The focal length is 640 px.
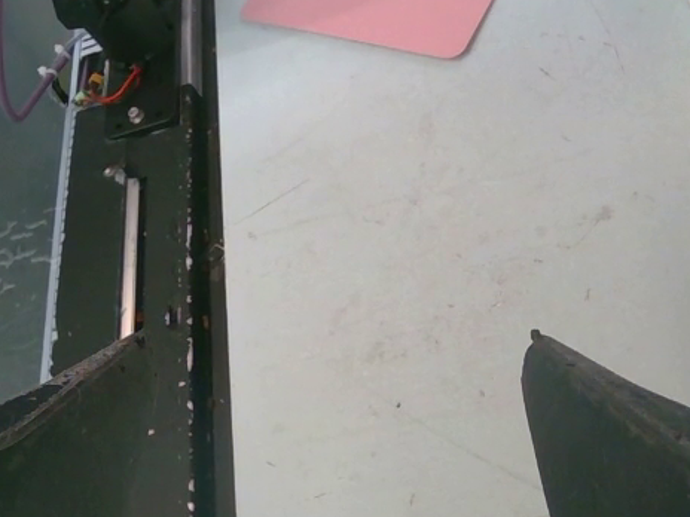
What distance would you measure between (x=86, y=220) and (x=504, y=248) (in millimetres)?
341

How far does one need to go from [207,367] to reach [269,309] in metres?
0.062

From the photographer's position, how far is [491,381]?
392 mm

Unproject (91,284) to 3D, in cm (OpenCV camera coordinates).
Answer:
(-20.1, 2.1, 50.6)

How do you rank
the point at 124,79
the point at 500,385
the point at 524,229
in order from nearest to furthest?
1. the point at 500,385
2. the point at 524,229
3. the point at 124,79

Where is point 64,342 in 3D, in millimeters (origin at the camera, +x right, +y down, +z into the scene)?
(-216, 65, 491)

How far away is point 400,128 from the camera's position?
0.486 meters

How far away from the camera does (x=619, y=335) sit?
1.250 ft

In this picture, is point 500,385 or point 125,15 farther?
point 125,15

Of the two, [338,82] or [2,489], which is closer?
[2,489]

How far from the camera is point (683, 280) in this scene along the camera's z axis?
1.257ft

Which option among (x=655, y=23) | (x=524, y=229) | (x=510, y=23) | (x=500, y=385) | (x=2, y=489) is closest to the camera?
(x=2, y=489)

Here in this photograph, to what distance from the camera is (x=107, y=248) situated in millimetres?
517

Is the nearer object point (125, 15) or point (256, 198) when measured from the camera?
point (256, 198)

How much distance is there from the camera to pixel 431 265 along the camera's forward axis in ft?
1.425

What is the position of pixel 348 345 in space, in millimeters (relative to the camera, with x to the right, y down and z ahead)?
(2, 58, 429)

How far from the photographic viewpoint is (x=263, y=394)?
43.2 centimetres

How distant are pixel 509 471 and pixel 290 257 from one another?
0.209 m

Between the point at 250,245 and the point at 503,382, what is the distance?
0.210 metres

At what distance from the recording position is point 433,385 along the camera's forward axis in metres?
0.401

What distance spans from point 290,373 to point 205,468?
0.279ft

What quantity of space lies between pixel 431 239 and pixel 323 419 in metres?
0.141

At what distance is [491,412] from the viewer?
1.262 feet
